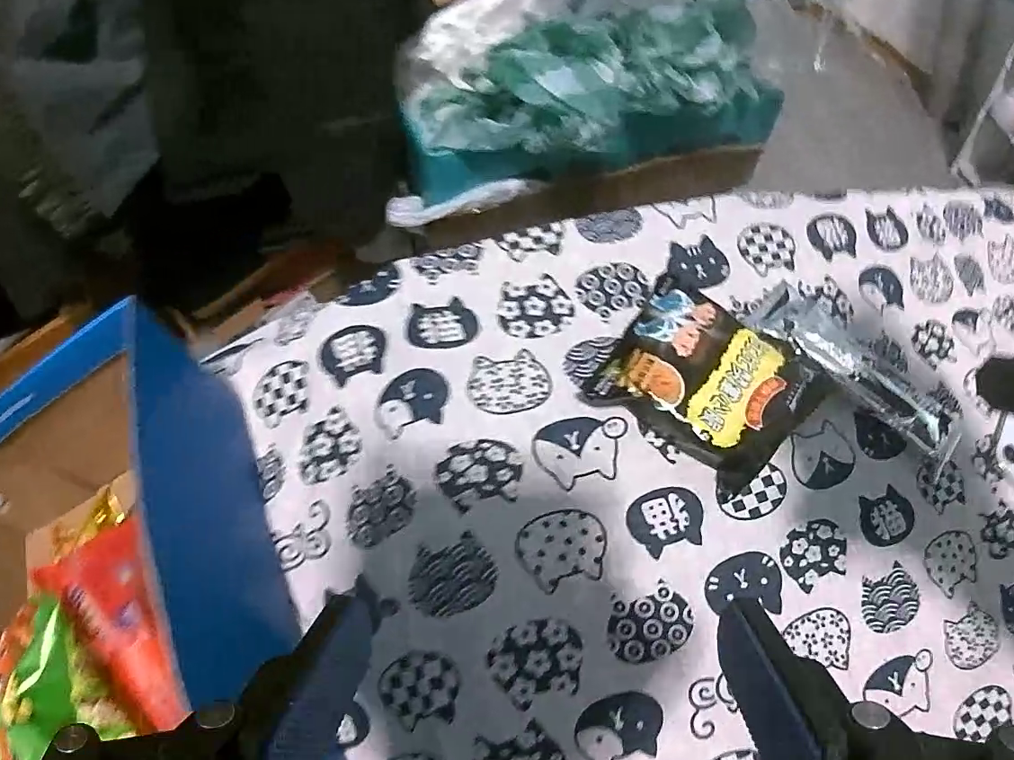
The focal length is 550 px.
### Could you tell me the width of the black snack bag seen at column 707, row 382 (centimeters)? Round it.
approx. 9 cm

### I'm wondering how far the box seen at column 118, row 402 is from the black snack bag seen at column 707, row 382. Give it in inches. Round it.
approx. 12 in

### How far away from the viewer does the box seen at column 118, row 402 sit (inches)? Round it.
approx. 9 in

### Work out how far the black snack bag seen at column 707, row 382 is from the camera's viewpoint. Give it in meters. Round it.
approx. 0.26 m

